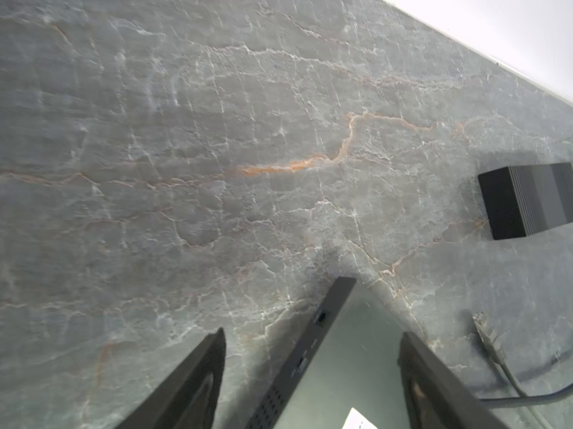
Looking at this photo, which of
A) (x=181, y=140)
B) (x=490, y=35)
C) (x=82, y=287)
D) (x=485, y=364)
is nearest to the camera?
(x=82, y=287)

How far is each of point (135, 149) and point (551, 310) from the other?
41.5 cm

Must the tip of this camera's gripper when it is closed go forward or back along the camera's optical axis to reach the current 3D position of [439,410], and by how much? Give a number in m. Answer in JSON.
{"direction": "back", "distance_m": 0.036}

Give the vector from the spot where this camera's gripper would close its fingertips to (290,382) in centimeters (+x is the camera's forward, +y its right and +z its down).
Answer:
(3.8, -0.5, 3.5)

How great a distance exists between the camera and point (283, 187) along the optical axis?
16.8 centimetres

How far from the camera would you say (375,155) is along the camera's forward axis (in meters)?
0.20

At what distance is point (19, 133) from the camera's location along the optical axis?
0.13 meters

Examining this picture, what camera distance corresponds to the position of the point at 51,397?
118 mm

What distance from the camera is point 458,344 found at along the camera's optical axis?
0.640 ft

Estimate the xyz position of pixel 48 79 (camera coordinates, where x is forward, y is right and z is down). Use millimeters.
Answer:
(137, -123, -66)

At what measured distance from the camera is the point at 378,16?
229mm

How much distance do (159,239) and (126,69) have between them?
96 millimetres

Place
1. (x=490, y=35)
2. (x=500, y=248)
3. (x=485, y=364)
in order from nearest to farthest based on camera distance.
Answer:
(x=485, y=364) → (x=500, y=248) → (x=490, y=35)

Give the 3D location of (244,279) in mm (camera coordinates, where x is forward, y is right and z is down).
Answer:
(151, -25, 37)

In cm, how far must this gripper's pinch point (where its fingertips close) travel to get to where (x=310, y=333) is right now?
5.8

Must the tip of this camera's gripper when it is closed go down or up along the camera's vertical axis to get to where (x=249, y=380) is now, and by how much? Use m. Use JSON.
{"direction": "down", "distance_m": 0.040}

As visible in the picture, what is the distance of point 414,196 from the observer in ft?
0.68

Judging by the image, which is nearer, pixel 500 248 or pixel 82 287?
pixel 82 287

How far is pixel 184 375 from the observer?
0.07m

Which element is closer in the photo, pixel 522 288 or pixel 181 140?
pixel 181 140

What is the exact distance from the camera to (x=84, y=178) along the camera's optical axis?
5.32 inches

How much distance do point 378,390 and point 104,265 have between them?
0.529ft

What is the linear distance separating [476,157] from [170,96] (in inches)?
11.46

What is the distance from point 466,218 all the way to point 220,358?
24.2cm

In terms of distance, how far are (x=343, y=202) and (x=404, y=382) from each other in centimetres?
12.2

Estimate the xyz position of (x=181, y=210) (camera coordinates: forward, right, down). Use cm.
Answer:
(14.6, -6.0, -0.2)

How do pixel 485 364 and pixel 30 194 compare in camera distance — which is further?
pixel 485 364
